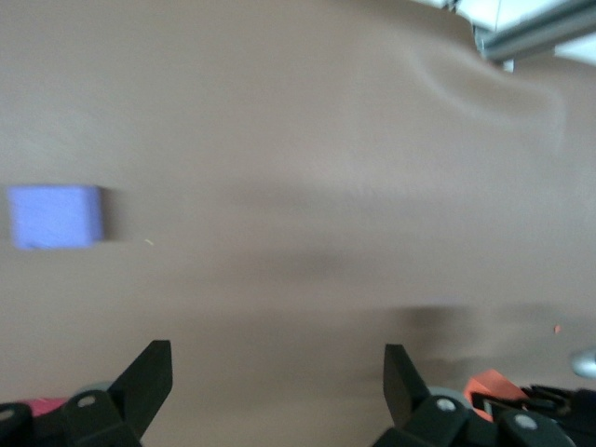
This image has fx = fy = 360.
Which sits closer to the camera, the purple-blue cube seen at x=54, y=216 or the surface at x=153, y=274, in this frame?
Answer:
The purple-blue cube seen at x=54, y=216, it seems.
